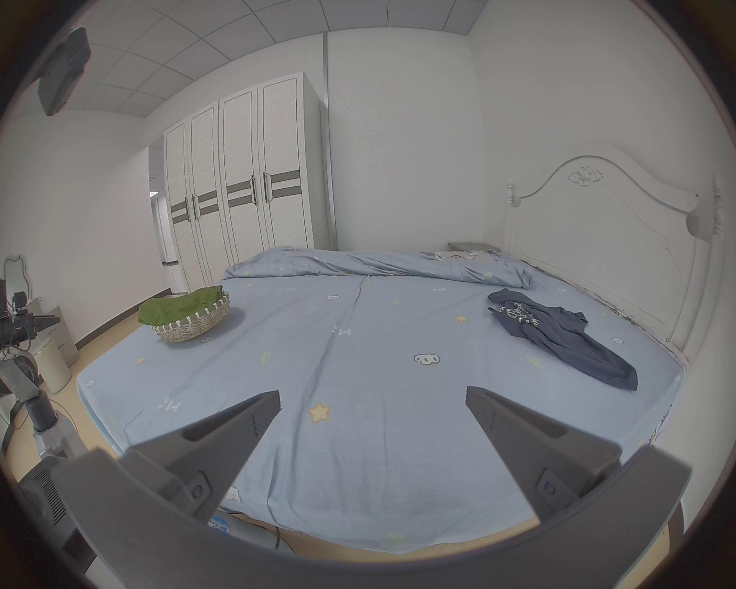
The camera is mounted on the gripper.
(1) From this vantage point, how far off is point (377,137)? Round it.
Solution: About 158 centimeters
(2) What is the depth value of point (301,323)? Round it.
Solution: About 55 centimeters
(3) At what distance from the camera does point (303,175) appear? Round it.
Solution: About 130 centimeters
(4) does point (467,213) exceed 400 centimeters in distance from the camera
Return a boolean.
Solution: False
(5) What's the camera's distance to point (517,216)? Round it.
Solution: About 117 centimeters
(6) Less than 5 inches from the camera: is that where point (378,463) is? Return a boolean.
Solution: False
